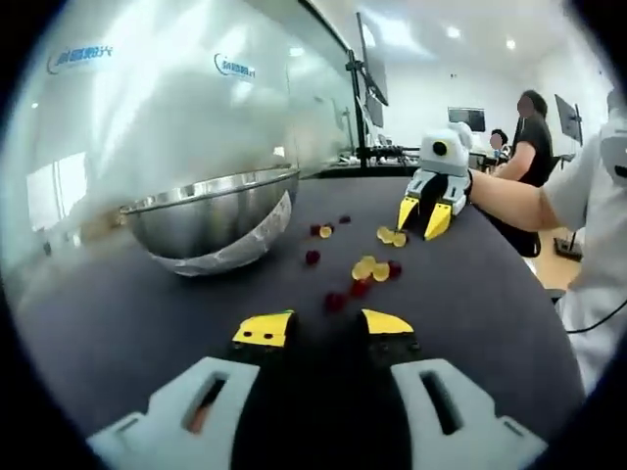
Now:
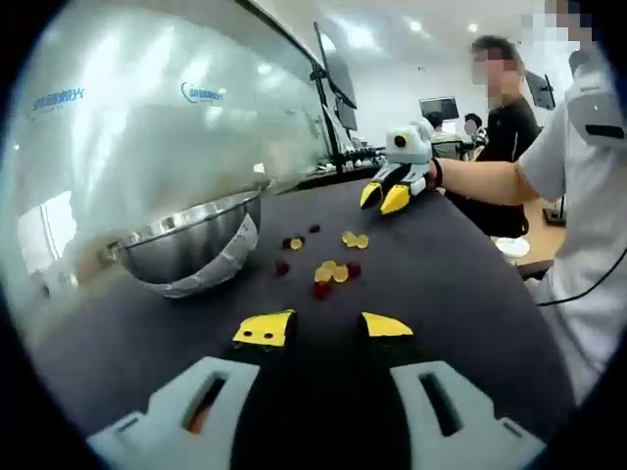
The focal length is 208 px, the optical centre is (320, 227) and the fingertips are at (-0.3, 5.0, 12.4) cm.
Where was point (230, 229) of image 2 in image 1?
[262, 206]
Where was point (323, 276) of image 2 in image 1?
[361, 273]
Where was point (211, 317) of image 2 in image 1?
[227, 305]
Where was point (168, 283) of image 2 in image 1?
[182, 258]
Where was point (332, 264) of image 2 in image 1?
[372, 260]
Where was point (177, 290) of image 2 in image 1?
[192, 267]
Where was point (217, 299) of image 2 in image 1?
[236, 283]
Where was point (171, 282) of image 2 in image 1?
[186, 258]
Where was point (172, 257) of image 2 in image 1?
[190, 228]
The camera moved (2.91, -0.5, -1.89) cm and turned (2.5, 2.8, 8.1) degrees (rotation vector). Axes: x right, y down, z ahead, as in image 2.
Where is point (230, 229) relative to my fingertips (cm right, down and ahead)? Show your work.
Same point in image 1: (262, 206)
Lens distortion: too large to triangulate
Depth by eye ≈ 17.2 cm
Right of the camera ≈ -7.9 cm
Down from the camera ≈ 0.2 cm
From the fingertips = (right, down, depth) - fingertips = (-7.9, 0.2, 17.2) - (-0.3, 5.0, 12.4) = (-7.6, -4.8, 4.8) cm
Between the fingers? no
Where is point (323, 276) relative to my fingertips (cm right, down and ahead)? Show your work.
Same point in image 1: (361, 273)
Lens distortion: small
Corrected for the turn = (361, 273) rotated by (-2.5, -2.8, -8.1) degrees = (358, 277)
Shift in x = 358 - 323 = 35 px
Pixels from centre = 358 - 320 = 38 px
Depth = (focal length · move right - pixels from centre · move ahead) / shift = (208 · 2.91 - 38 · (-1.89)) / 35 = (605.28 - (-71.82)) / 35 = 677.1 / 35 = 19.3 cm
Right of the camera ≈ 0.3 cm
Down from the camera ≈ 4.7 cm
From the fingertips = (right, down, depth) - fingertips = (0.3, 4.7, 19.3) - (-0.3, 5.0, 12.4) = (0.6, -0.3, 6.9) cm
Between the fingers? no
